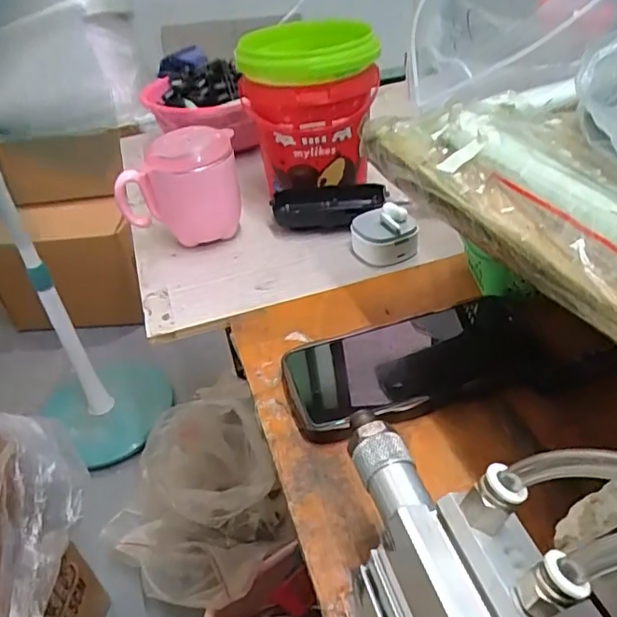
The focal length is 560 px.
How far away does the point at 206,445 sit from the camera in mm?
1085

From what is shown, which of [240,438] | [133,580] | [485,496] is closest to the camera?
[485,496]

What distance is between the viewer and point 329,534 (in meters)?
0.290

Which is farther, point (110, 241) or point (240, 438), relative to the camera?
point (110, 241)

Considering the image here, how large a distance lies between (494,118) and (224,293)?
259 mm

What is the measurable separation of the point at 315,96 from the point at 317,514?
357mm

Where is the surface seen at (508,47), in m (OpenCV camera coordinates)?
(0.144, -0.189, 0.405)

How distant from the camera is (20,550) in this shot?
66.4 cm

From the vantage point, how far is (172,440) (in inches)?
41.26

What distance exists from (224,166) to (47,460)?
0.488 meters

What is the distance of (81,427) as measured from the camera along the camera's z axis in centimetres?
131.8

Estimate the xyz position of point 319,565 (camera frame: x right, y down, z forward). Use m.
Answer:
(0.005, 0.127, 0.278)

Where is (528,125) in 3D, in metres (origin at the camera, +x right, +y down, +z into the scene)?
(0.123, -0.102, 0.312)

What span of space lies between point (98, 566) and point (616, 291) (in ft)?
3.343

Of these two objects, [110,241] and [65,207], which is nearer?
[110,241]

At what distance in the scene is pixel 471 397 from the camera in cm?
34.7

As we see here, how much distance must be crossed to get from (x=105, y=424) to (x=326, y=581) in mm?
1180

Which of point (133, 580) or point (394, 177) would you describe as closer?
point (394, 177)

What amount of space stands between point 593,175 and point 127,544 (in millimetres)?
976

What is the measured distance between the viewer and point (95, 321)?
1.602 m

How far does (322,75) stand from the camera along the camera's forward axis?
0.491 m

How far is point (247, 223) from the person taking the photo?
56.6 cm

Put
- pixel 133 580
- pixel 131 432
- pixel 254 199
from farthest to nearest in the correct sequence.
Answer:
pixel 131 432 > pixel 133 580 > pixel 254 199
